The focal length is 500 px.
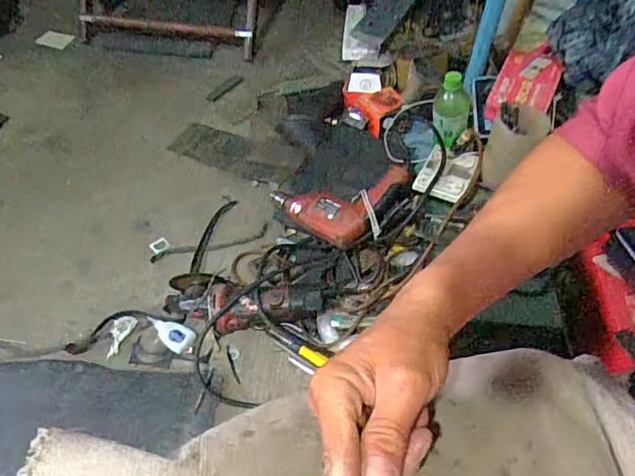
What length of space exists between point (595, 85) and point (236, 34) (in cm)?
70.5

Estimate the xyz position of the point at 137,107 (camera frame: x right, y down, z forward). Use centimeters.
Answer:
(-41.2, -29.9, 112.9)

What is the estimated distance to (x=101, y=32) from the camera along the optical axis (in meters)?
1.131

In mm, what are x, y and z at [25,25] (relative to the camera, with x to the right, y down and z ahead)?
(-622, -452, 1046)

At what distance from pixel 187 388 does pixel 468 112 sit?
2.111 feet

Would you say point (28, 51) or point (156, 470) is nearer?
point (156, 470)

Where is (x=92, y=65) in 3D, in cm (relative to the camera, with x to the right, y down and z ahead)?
(-51.2, -39.3, 111.8)

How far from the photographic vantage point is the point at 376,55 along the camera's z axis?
40.78 inches

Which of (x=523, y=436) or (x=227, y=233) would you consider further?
(x=227, y=233)

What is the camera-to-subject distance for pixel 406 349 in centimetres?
28.9

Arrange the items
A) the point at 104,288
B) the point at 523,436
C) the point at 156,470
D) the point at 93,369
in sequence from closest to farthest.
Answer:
1. the point at 156,470
2. the point at 523,436
3. the point at 93,369
4. the point at 104,288

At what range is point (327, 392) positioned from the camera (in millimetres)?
281

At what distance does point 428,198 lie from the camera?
780 millimetres

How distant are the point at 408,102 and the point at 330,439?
0.795 meters

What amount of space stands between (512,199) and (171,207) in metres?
0.750

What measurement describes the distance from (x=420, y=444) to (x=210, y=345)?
57.8 centimetres

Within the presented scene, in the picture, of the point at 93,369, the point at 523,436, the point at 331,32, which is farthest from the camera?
the point at 331,32

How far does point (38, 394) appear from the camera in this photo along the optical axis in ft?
2.445

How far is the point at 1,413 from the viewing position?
72.8cm

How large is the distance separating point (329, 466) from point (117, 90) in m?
1.080

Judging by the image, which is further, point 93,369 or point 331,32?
point 331,32

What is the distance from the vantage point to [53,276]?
33.60 inches

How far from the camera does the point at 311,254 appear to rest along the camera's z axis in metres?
0.851
